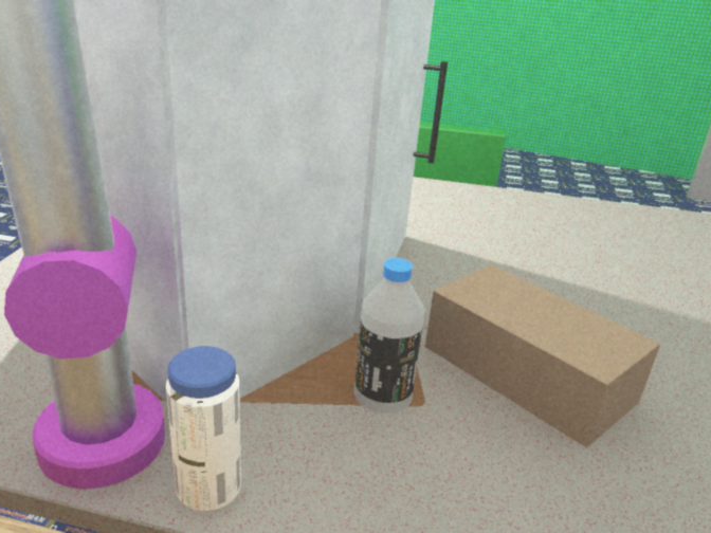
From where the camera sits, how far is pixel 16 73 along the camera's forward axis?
0.430 metres

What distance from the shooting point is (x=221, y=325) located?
25.95 inches

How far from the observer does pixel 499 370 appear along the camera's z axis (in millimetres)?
762

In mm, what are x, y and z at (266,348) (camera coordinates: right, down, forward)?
(-104, 95, 728)

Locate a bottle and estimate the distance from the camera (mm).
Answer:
(389,341), 678 mm

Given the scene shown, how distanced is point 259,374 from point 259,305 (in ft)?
0.318

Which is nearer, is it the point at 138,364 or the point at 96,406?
the point at 96,406

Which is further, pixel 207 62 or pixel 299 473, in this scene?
pixel 299 473

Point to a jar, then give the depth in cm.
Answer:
(204,426), 53.0 cm

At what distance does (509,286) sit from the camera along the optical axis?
2.721ft

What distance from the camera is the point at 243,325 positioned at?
68.5cm

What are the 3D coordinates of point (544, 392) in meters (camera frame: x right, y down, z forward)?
(0.211, 0.142, 0.724)

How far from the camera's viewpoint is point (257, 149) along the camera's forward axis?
23.84 inches

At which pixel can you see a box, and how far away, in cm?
(541, 351), 71.1 cm

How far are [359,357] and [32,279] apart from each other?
1.183ft

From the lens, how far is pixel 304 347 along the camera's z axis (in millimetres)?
782

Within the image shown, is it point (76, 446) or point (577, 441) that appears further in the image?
point (577, 441)

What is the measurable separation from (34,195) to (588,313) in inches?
24.53

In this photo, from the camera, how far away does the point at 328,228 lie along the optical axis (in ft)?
2.396

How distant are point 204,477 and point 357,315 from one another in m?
0.340
